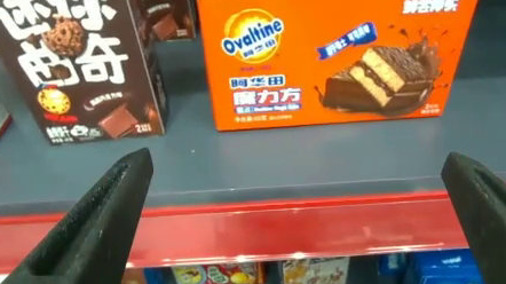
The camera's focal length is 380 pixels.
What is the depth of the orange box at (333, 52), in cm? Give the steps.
Physical size ≈ 17.2 cm
Endpoints: (205, 52), (460, 52)
Size in the image = 460 − 205 = 255 px
Distance = focal length × physical size ÷ size in the image = 380 × 17.2 ÷ 255 = 25.6 cm
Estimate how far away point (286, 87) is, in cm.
26.4
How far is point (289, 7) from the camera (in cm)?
22.9
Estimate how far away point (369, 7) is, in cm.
23.3
